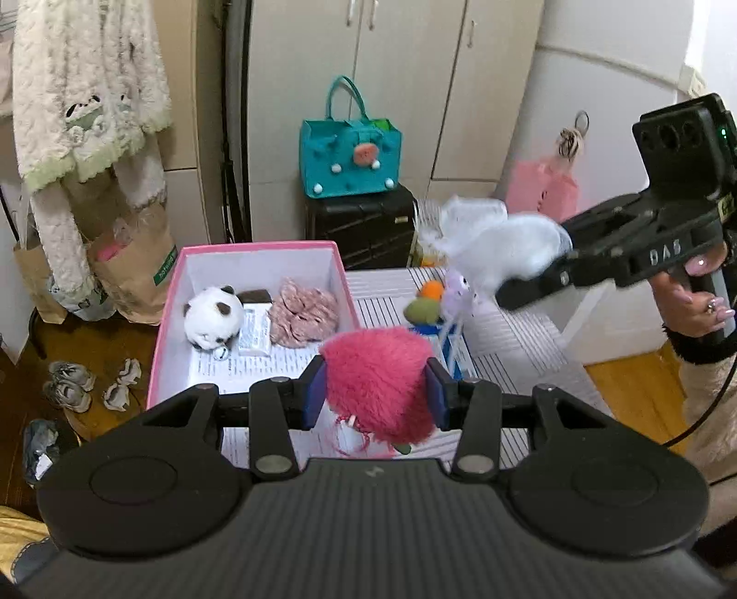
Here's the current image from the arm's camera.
Operator: Tell me how far into the scene the striped bed at (516, 340) sits, measured from the camera.
Robot: Approx. 49.1cm
Operator: Which one is more distant from the lens: the pink box at (166, 313) or the pink scrunchie at (304, 313)?
Robot: The pink scrunchie
Operator: Could you figure out which of the panda plush at (214, 317) and the blue pack at (454, 355) is farther away?
Robot: The blue pack
Operator: I want the one farther from the camera, the fluffy red-pink pompom at (377, 383) or the pink bag at (544, 189).
Robot: The pink bag
Operator: In this image, which is closer: point (413, 433) or the green ball at (422, 311)?
Robot: Point (413, 433)
Operator: the small packet at (256, 329) further from lens than the teal bag at (349, 157)
Robot: Nope
Operator: is the orange ball at (430, 289) further away than 24cm from cam
Robot: Yep
Operator: Please identify which of point (642, 138) and point (632, 416) is nearest the camera.
Robot: Point (642, 138)
